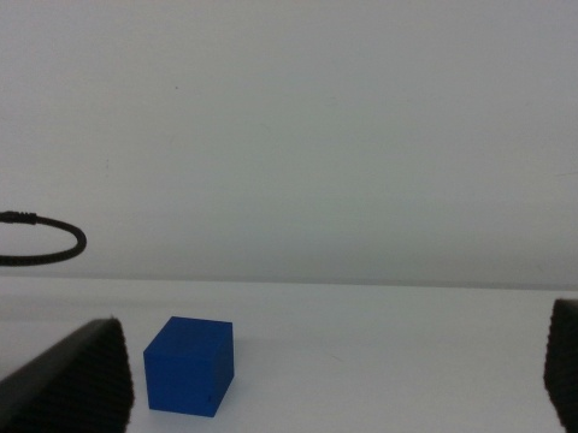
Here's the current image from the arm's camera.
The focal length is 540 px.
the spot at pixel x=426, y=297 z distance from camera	58.2 centimeters
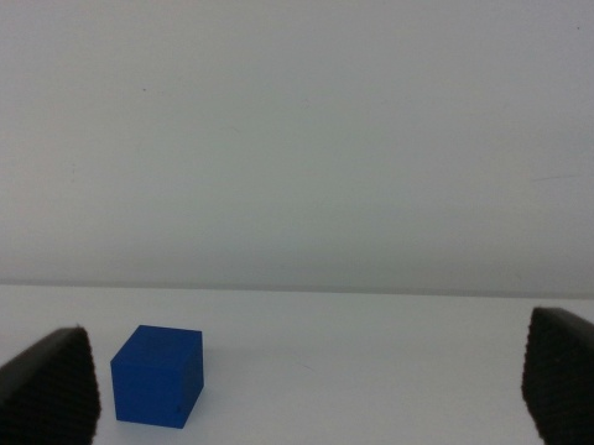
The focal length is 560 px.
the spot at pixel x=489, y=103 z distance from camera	58.1 centimeters
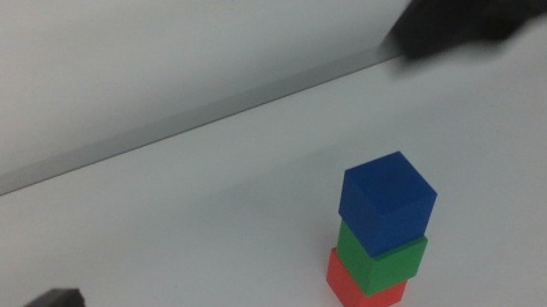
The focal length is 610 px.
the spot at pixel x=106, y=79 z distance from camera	65.8 centimeters
